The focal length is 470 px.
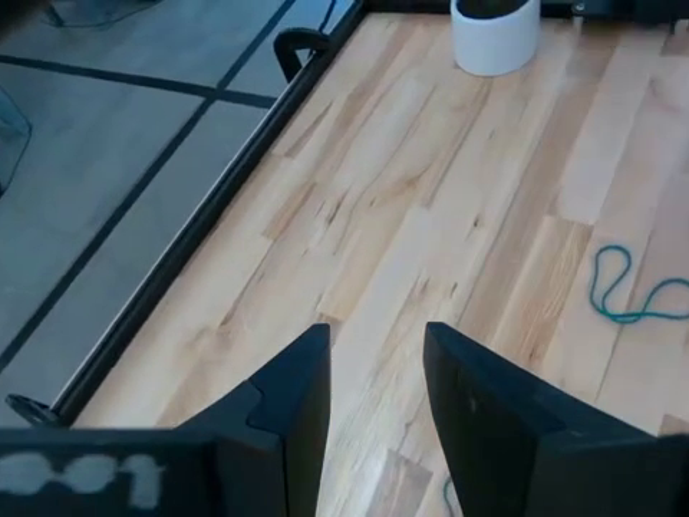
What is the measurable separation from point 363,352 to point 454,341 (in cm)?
34.7

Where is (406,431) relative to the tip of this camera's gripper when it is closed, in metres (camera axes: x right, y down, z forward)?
(0.043, 0.124, 0.277)

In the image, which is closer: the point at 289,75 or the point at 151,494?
the point at 151,494

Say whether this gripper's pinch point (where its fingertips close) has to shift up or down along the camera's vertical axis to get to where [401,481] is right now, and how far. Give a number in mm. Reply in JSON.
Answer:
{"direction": "down", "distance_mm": 158}

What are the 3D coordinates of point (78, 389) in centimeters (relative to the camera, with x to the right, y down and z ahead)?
(-28.6, 14.1, 49.0)

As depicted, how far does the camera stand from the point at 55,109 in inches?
107.85

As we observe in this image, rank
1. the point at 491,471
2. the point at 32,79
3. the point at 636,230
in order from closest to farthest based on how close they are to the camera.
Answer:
1. the point at 491,471
2. the point at 636,230
3. the point at 32,79

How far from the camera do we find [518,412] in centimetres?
6.5

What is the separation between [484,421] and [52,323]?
7.060 ft

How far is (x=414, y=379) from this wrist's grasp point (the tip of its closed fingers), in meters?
0.315

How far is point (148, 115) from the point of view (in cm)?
242.4

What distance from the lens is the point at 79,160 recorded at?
2.397 meters

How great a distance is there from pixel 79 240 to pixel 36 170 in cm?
73.8

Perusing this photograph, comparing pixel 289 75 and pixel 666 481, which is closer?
pixel 666 481

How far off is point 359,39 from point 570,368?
0.551 metres

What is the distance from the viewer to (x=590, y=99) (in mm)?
513

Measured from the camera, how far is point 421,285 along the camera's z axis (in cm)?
45.4

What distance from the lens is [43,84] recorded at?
2.951 meters

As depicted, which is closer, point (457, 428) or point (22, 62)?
point (457, 428)

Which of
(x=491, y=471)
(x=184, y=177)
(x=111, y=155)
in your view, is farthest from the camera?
(x=111, y=155)

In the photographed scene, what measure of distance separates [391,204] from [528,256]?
0.156 metres

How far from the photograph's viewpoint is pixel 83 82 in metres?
2.819

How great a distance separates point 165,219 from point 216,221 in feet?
4.964

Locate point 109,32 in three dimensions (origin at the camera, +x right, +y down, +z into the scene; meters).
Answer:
(-1.563, -1.504, 3.065)

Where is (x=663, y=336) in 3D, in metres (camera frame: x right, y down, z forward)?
(0.253, 0.062, 0.367)

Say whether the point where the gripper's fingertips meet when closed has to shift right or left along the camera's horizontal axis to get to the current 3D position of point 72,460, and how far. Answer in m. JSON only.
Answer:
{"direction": "left", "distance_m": 0.030}

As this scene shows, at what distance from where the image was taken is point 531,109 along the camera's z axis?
0.529 meters
